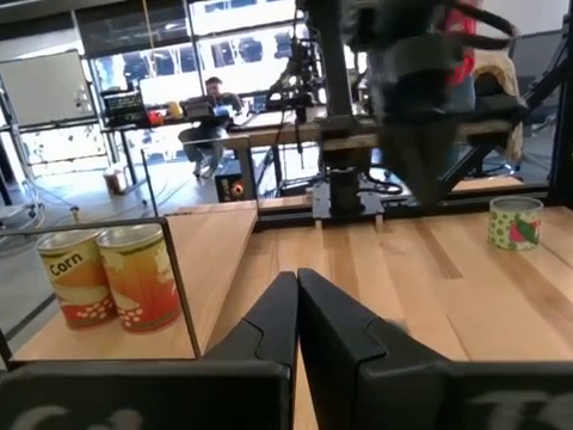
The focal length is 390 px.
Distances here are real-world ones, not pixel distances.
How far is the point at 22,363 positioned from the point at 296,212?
0.507 meters

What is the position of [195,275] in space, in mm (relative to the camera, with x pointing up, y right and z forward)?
(-78, -119, 495)

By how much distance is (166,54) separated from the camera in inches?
148.22

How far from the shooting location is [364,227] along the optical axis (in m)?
0.688

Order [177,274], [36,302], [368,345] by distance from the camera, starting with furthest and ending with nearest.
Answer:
1. [36,302]
2. [177,274]
3. [368,345]

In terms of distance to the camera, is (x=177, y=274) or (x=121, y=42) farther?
(x=121, y=42)

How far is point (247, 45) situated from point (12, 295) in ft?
9.568

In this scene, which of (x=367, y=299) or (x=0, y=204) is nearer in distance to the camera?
(x=367, y=299)

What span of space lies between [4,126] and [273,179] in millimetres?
2692

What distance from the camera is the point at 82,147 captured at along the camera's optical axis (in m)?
3.718

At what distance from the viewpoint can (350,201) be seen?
0.712 meters

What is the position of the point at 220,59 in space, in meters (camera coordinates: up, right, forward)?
(1.533, -0.657, 3.774)

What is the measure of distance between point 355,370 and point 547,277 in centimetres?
52.4

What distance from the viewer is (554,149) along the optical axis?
676mm

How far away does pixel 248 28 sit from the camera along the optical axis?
12.161 feet

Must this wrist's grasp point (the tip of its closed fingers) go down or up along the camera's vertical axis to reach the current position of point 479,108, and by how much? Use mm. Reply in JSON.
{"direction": "up", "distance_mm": 120}

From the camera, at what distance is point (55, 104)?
3538 mm

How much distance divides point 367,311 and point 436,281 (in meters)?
0.463

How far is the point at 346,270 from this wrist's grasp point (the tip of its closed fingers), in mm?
457

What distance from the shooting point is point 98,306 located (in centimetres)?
39.2

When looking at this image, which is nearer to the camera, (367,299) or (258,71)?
(367,299)

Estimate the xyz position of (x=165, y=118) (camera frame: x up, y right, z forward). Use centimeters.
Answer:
(89.6, -113.4, 354.0)

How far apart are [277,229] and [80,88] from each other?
3.605 meters

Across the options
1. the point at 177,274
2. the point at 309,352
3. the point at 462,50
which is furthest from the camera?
the point at 462,50

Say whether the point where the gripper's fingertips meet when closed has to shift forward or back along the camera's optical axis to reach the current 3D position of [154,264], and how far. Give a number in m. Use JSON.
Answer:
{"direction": "forward", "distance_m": 0.259}

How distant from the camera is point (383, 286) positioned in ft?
1.668

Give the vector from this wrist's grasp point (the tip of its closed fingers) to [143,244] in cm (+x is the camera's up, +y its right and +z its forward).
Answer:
(-0.8, -13.8, 24.8)
